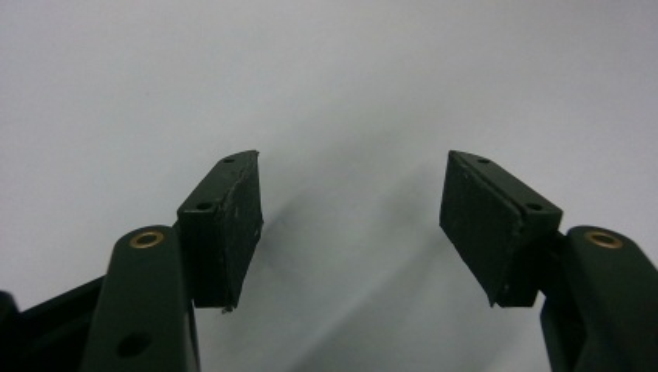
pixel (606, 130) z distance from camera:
13.1 centimeters
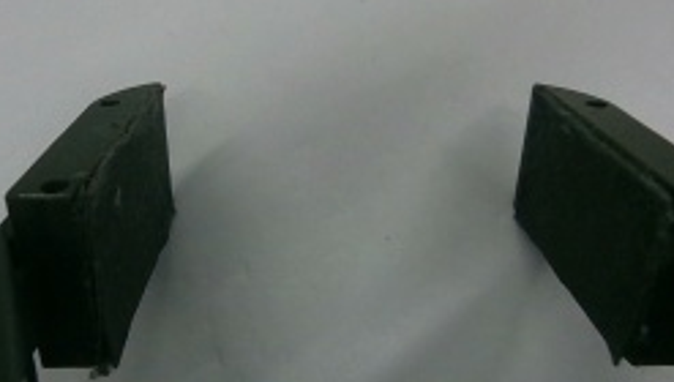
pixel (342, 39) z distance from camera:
12.3 centimeters
